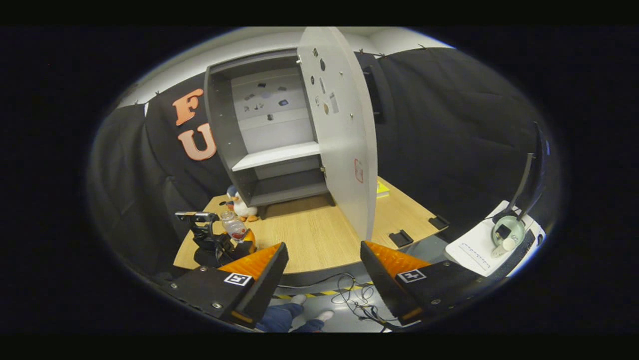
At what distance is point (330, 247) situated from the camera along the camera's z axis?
1.733 ft

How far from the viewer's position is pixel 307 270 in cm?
45.2

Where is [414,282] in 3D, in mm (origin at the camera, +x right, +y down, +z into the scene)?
(53, 63, 61)

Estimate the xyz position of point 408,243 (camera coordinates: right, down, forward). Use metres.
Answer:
(0.321, 0.246, 0.482)

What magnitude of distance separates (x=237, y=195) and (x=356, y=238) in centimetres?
62.1

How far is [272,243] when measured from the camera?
597 mm

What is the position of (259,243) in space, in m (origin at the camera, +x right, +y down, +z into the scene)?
(-0.265, 0.291, 0.609)

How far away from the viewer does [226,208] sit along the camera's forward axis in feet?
2.978

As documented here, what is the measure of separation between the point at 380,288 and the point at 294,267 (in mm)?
473

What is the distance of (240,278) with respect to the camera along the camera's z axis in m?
0.071

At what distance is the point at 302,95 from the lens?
2.840ft

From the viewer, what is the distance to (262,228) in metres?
0.701

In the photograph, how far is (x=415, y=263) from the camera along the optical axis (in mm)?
88

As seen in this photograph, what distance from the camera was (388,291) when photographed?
7.4cm
